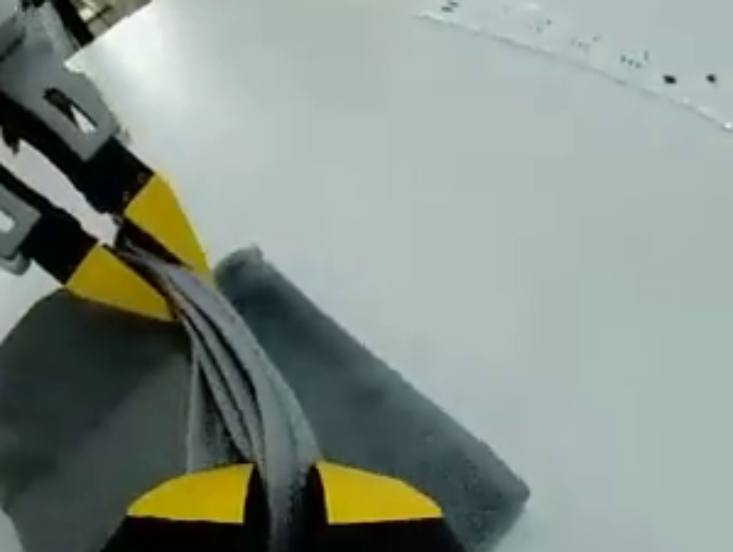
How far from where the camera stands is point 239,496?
9.4cm

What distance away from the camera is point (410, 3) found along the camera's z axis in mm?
418

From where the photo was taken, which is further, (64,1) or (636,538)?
(64,1)

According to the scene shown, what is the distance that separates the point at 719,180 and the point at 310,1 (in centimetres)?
41.9

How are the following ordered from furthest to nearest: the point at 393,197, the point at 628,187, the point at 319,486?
the point at 393,197 > the point at 628,187 > the point at 319,486

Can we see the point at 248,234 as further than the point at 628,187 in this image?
Yes

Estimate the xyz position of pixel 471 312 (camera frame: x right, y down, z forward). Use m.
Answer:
(0.048, 0.017, 0.234)

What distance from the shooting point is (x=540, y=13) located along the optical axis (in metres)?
0.36

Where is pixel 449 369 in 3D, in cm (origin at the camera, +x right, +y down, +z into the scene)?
(3.6, 4.0, 22.0)

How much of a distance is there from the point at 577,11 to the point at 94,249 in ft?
1.26

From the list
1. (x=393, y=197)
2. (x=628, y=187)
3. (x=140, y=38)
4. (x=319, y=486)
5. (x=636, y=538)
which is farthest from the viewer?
(x=140, y=38)

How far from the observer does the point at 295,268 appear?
275 mm

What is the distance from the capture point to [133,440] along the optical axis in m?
0.19

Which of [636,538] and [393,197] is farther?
[393,197]

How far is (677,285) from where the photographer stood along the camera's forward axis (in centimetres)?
21.1

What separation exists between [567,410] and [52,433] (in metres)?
0.22

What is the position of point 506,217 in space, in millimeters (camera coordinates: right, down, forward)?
(72, -29, 259)

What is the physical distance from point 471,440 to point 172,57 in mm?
485

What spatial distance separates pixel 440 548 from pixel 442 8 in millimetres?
424

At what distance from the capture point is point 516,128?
11.61 inches

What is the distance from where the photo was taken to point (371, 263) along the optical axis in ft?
0.87

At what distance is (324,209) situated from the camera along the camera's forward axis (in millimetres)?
295

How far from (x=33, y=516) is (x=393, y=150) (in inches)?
10.97
